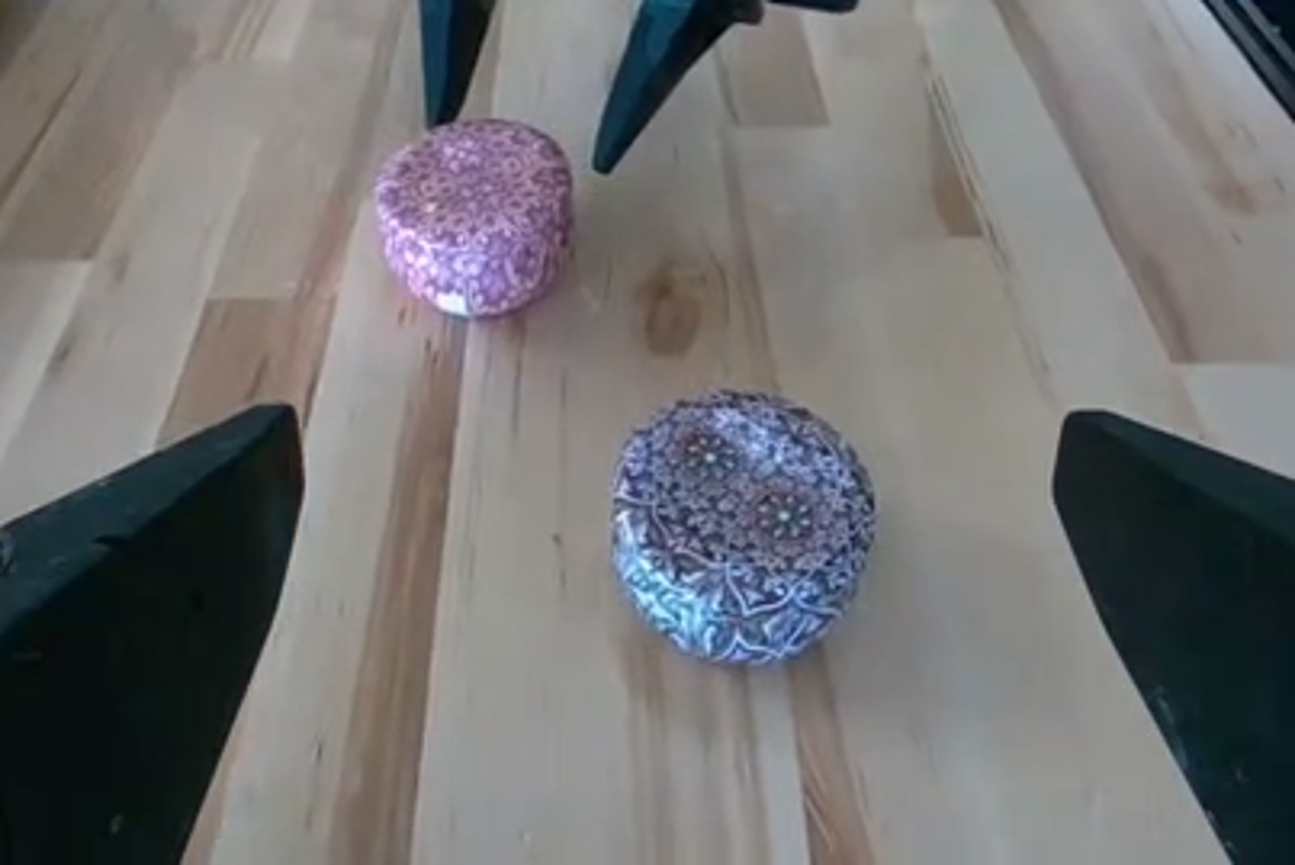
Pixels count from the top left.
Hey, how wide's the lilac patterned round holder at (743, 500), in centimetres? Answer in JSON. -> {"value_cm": 5.9}
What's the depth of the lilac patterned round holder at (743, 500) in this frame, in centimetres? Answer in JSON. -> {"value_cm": 24.6}
